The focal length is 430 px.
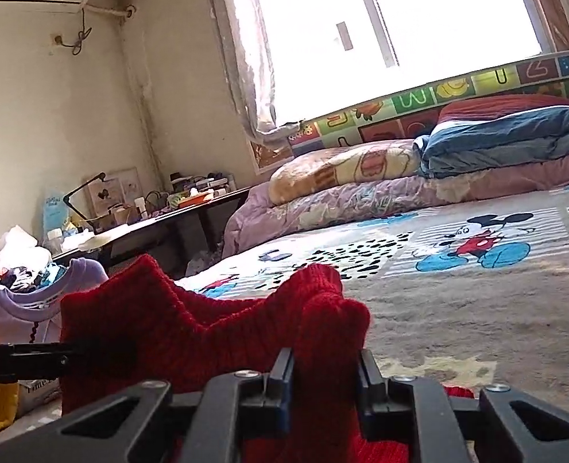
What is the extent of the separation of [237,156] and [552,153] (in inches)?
61.59

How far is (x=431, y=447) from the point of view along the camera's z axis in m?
0.059

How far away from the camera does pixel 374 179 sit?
139.0 centimetres

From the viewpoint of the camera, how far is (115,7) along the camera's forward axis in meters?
2.405

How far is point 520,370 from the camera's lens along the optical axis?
0.290m

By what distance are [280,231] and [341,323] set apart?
1380 mm

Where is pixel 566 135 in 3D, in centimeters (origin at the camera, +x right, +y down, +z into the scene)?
(77.9, -28.3, 99.1)

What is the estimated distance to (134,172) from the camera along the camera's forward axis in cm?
242.5

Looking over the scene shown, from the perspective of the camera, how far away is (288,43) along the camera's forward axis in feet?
6.336

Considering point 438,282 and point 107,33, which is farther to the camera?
point 107,33

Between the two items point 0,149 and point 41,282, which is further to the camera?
point 0,149

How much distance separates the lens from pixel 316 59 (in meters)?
1.896

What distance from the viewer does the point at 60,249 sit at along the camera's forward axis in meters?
1.648

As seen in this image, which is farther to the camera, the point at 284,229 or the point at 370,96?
the point at 370,96

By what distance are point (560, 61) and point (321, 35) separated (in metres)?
1.073

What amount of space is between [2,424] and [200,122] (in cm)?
203.0

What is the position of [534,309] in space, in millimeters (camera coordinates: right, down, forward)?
(250, 76, 373)
